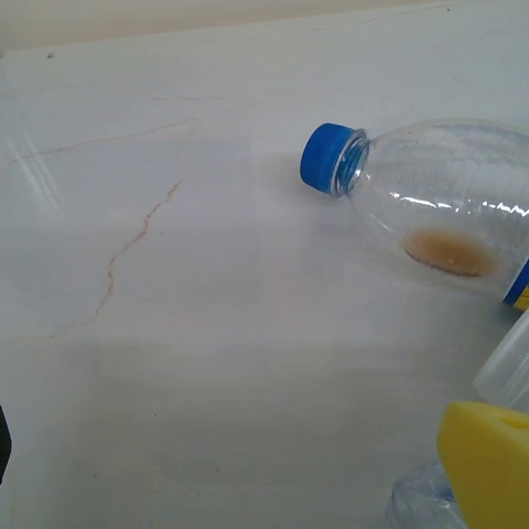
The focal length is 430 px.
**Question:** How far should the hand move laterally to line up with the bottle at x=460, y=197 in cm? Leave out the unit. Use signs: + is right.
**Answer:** +9.0

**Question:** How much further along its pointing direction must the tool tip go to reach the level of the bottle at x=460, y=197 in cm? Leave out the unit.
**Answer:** 8.7

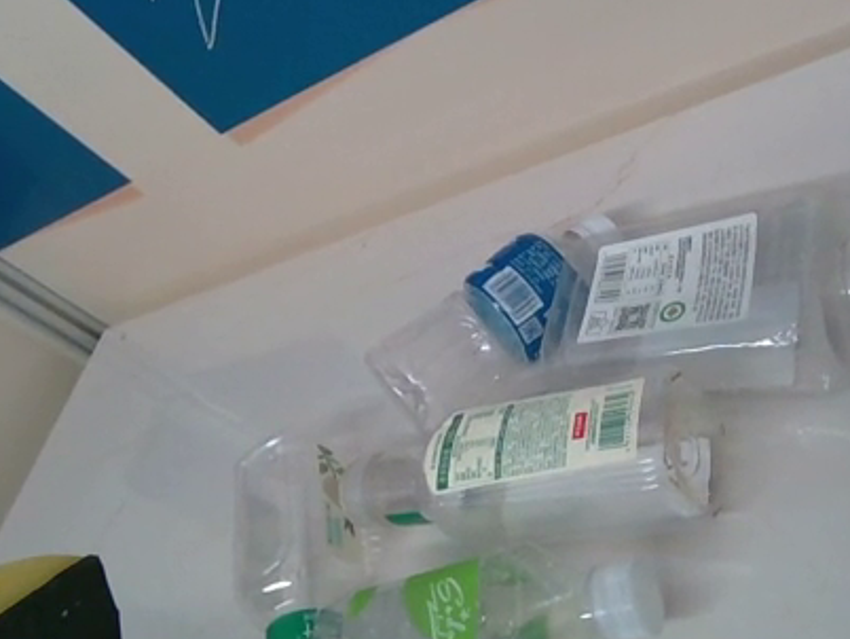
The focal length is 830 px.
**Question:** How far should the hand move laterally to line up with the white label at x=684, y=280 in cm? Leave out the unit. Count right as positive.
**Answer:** +7.7

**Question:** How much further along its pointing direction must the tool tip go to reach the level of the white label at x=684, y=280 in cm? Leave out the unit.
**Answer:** 27.9

